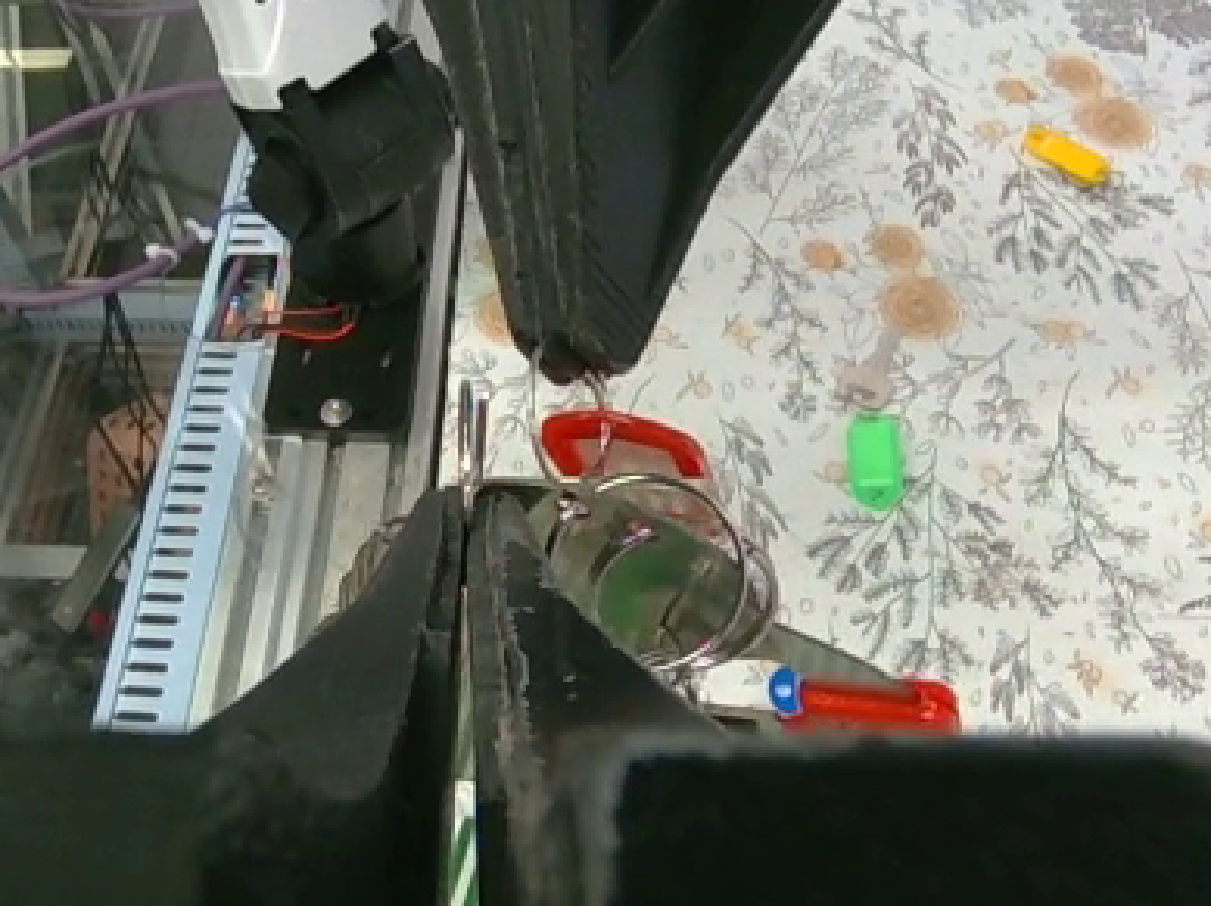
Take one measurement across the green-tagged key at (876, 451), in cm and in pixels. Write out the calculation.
Physical span ≈ 4.5 cm
Endpoints: (876, 415), (876, 509)
Apparent span = 509 - 415 = 94 px
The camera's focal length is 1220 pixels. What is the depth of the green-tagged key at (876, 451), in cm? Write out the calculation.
Depth = focal length * physical span / apparent span = 1220 * 4.5 / 94 = 58.4 cm
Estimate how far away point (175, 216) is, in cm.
67.4
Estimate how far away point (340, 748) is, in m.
0.074
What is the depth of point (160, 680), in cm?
51.6
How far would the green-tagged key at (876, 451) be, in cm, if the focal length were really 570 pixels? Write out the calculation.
Depth = focal length * physical span / apparent span = 570 * 4.5 / 94 = 27.3 cm
